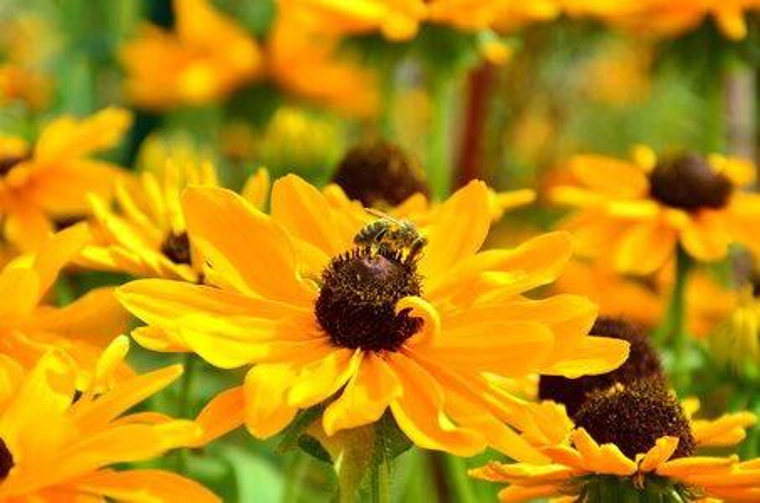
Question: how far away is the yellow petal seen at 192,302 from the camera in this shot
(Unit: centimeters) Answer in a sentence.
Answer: Judging by eye, the yellow petal seen at 192,302 is 41.1 centimetres from the camera.

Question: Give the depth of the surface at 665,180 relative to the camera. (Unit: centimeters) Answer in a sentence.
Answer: The picture puts the surface at 665,180 at a depth of 60.6 centimetres.

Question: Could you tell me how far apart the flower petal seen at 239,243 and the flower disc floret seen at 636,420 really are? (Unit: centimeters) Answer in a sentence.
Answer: Measured point to point, the flower petal seen at 239,243 and the flower disc floret seen at 636,420 are 8.1 centimetres apart.

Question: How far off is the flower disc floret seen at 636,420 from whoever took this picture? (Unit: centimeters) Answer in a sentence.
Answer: The camera is separated from the flower disc floret seen at 636,420 by 42.8 centimetres.

